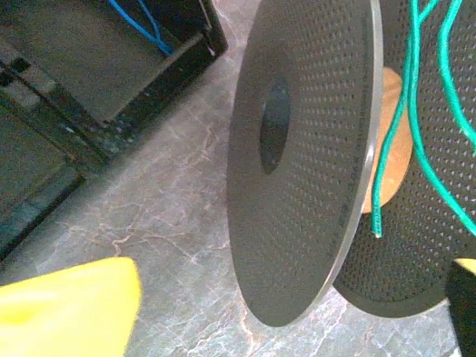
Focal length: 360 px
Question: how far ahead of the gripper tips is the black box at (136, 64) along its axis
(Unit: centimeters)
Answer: 20.3 centimeters

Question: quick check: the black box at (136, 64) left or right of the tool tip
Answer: left

